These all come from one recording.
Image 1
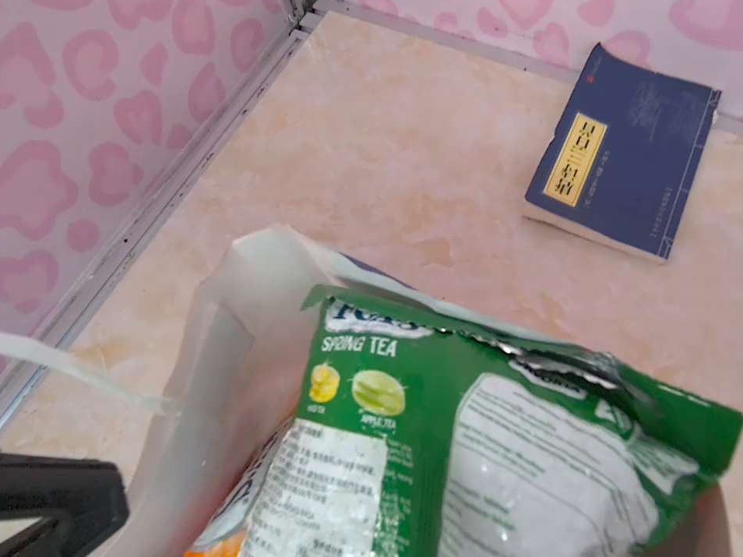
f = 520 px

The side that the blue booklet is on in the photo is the right.
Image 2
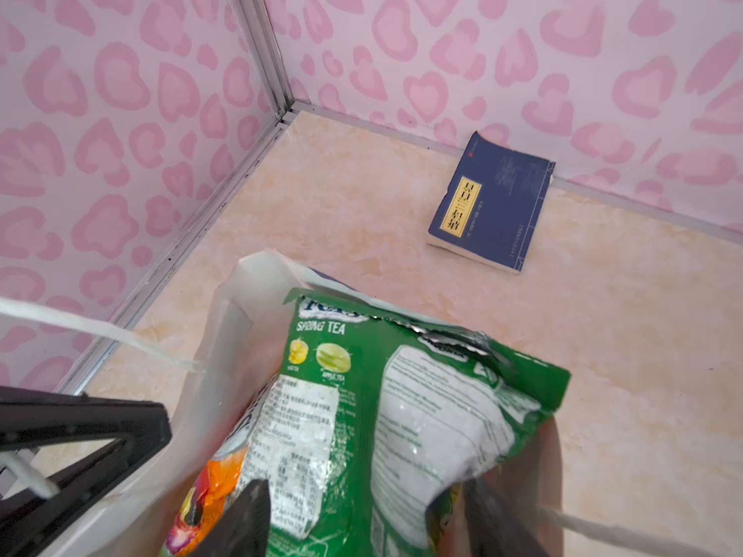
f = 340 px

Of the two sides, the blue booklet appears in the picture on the right.
